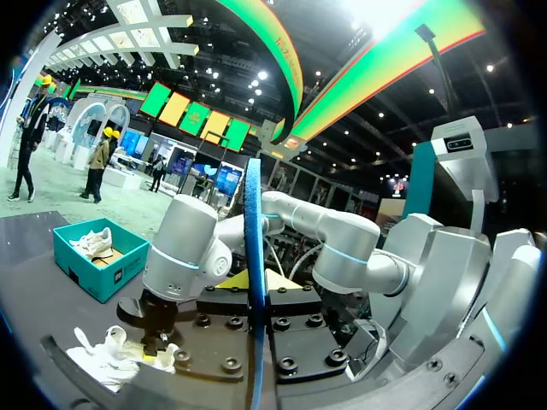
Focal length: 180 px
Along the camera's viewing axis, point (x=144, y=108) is 210 inches out.
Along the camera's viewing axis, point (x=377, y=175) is 273 inches out.
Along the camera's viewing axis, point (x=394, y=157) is 229 inches out.
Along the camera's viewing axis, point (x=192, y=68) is 191 inches out.
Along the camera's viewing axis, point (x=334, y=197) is 102 inches out.
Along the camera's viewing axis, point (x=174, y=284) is 10 inches out.
